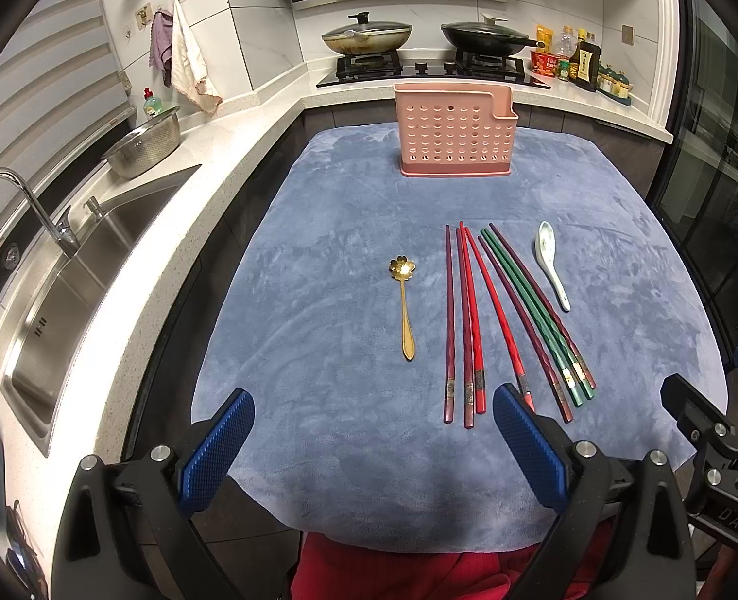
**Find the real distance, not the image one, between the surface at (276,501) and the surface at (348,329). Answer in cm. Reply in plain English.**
From the surface at (276,501) to the surface at (348,329) it is 18 centimetres.

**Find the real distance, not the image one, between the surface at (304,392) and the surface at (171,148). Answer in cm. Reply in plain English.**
From the surface at (304,392) to the surface at (171,148) it is 77 centimetres.

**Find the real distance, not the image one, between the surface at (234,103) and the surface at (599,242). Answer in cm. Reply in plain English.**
From the surface at (234,103) to the surface at (599,242) it is 97 centimetres.

